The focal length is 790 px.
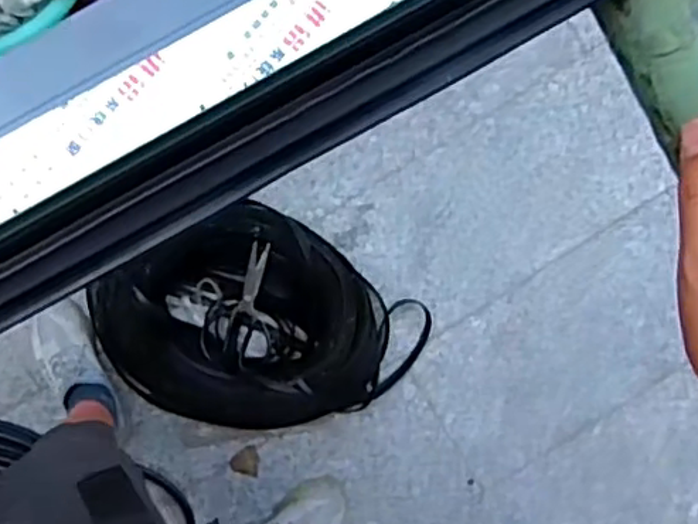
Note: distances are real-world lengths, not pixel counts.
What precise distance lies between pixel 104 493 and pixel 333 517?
97.7 centimetres

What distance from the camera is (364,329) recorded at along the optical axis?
1340 mm

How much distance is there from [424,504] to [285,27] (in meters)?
1.268

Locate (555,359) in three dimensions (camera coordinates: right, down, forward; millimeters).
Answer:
(373, 181, 1489)

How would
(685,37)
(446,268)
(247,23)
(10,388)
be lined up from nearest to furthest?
(247,23)
(685,37)
(10,388)
(446,268)

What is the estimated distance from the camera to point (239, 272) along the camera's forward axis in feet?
4.436

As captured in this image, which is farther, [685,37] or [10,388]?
[10,388]

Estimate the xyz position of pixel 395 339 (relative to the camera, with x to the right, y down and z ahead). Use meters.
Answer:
(0.081, 0.140, 1.428)

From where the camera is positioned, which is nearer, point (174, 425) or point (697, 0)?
point (697, 0)

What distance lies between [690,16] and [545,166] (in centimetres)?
113.8

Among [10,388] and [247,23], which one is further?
[10,388]

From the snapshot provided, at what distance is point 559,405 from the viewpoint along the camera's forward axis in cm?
148.6

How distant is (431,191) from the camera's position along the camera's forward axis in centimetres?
147.7

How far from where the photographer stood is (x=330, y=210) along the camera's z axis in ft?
4.738

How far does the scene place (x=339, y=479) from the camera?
4.587 feet

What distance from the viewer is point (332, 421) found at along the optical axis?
4.614ft

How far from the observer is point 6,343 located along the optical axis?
131.9cm

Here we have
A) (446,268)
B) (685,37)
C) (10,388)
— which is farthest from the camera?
(446,268)

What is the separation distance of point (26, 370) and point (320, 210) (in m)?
0.593

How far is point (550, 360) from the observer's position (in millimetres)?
1488

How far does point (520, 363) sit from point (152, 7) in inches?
50.67

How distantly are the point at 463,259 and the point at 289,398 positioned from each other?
0.427m

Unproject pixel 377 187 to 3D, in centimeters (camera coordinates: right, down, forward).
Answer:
(4.7, -13.1, 146.0)
